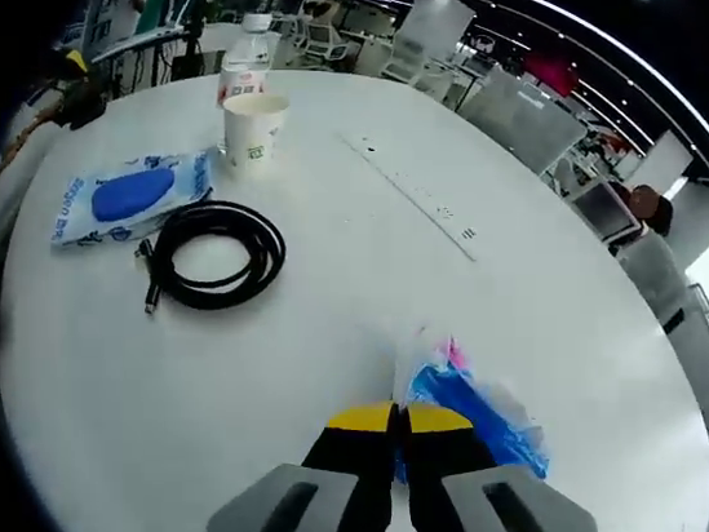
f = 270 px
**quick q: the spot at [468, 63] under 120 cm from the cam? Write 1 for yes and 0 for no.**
0

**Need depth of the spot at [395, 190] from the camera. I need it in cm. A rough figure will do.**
About 36 cm.

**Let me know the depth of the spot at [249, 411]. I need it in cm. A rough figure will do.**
It's about 15 cm away.

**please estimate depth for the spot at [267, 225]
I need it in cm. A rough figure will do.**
Looks like 24 cm.

